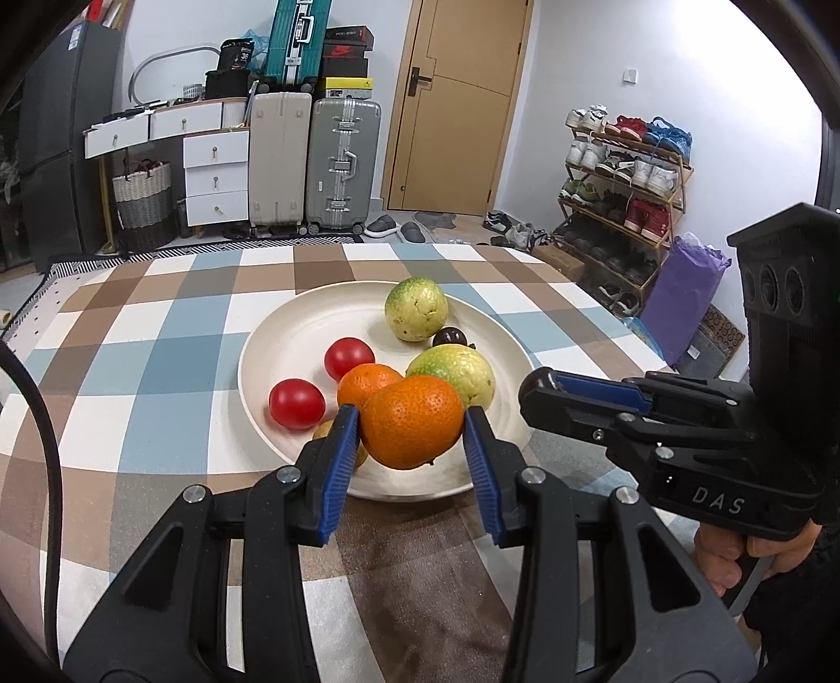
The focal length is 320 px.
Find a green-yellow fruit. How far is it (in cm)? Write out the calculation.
Pixel: (456, 363)
Edge pixels: (421, 353), (494, 390)
Size in pixels = sqrt((494 - 421)^2 + (390 - 353)^2) = 82 px
Physical size ≈ 5.5 cm
Distance = focal length * physical size / size in pixels = 320 * 5.5 / 82 = 21.5 cm
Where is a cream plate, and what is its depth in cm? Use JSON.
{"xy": [290, 342], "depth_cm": 26.0}
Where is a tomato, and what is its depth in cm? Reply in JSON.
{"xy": [295, 402], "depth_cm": 19.2}
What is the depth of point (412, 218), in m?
2.30
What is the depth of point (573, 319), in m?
0.41
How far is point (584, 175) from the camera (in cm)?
171.0
